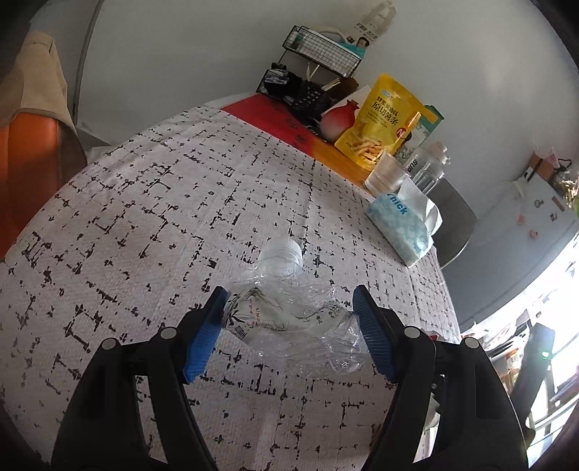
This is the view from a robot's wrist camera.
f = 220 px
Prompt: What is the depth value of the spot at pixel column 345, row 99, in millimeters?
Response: 599 millimeters

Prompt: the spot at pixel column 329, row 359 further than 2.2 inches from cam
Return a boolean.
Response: true

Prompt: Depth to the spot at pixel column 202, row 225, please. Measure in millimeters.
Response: 203 millimeters

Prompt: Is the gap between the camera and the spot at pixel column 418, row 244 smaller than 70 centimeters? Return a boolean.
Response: true

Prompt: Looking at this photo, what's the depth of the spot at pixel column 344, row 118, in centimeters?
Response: 57.5 centimeters

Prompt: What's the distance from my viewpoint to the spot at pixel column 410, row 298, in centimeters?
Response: 30.8 centimeters

